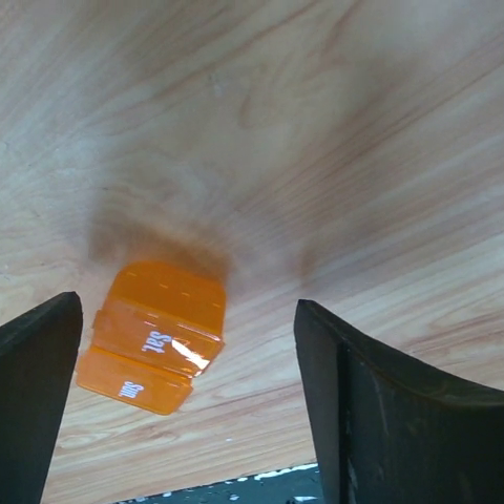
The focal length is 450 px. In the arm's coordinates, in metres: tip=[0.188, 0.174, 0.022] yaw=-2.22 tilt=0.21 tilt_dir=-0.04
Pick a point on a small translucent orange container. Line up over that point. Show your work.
Small translucent orange container: pixel (158, 341)
Where the gripper would land: (186, 303)
Offset right in the image ~ -0.007 m
Offset up in the image ~ -0.004 m
Image right, in the arm's axes = (cos(yaw), sin(yaw)) = (cos(-2.22), sin(-2.22)) = (-0.605, -0.797)
Image up, in the arm's axes = (-sin(yaw), cos(yaw)) = (0.797, -0.605)
Move = offset right * image right + offset up * image up = -0.007 * (-0.605, -0.797) + (-0.004) * (0.797, -0.605) = (0.001, 0.008) m
Goal = tip + move = (0.188, 0.174) + (0.001, 0.008) = (0.189, 0.182) m
Distance to move = sqrt(0.001**2 + 0.008**2) = 0.008 m
Lined up before moving (within 0.02 m)? 0.008 < 0.02, so yes
